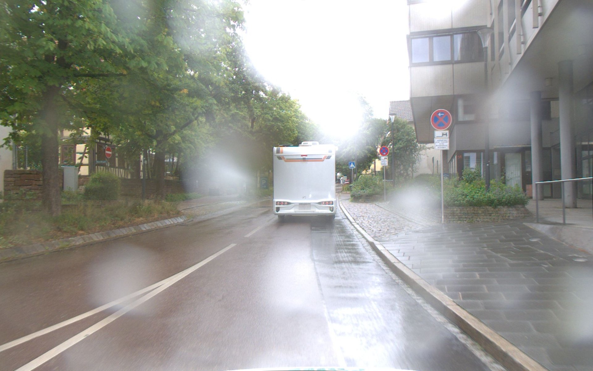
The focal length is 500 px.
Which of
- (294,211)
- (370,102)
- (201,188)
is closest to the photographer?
(294,211)

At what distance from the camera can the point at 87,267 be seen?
8.69m

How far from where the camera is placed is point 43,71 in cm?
1224

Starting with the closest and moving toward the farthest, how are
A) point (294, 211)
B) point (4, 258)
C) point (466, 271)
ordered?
1. point (466, 271)
2. point (4, 258)
3. point (294, 211)

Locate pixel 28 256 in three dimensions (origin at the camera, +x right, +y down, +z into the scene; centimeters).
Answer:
(-570, 146, 1040)

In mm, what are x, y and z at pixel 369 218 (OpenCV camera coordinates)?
(2451, 1225, 17819)

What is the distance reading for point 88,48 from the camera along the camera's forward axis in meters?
11.2

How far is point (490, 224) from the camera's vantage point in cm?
1203

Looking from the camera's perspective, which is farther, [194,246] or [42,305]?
[194,246]

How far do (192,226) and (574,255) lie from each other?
11419 mm

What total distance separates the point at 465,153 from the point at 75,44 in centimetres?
2300

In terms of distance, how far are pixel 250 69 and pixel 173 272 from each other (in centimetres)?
1716

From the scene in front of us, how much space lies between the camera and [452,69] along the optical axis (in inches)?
1121

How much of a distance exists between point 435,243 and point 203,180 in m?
35.7

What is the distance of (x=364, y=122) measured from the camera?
57.5m

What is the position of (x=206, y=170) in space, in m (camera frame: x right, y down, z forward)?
(-9.06, -1.10, 47.85)

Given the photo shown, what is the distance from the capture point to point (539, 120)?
27.3 meters

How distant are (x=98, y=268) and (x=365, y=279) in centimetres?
450

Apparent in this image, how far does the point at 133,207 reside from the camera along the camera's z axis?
1770 cm

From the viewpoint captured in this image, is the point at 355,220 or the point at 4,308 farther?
the point at 355,220

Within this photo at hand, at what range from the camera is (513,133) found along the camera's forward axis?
1086 inches

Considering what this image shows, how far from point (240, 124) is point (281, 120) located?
400 centimetres

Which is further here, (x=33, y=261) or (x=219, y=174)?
(x=219, y=174)
